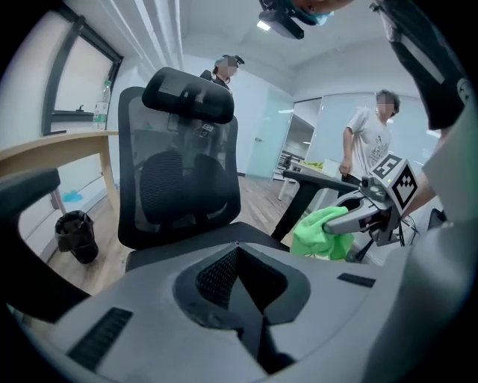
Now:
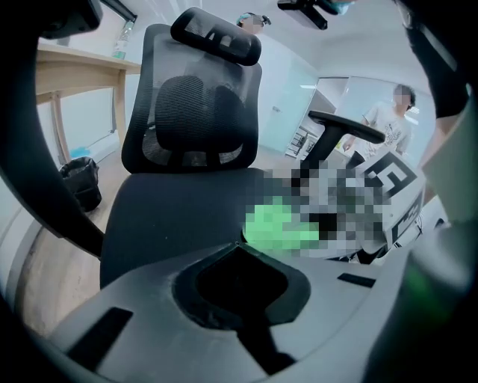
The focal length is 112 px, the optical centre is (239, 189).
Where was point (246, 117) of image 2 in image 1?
[226, 177]
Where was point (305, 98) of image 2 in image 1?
[284, 124]
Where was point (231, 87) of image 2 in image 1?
[208, 150]
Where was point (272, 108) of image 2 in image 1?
[254, 140]
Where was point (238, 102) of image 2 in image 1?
[217, 165]
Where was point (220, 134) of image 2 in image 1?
[203, 199]
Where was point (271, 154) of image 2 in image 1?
[259, 182]
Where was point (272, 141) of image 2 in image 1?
[259, 169]
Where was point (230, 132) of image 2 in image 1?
[212, 195]
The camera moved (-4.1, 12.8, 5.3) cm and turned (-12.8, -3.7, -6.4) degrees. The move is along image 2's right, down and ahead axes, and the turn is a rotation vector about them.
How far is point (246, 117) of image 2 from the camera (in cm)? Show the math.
Same point in image 1: (226, 177)
Lens distortion: too large to triangulate
Estimated depth ≈ 40.1 cm
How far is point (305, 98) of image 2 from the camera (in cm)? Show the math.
Same point in image 1: (284, 124)
Lens distortion: too large to triangulate
Estimated depth ≈ 212.9 cm
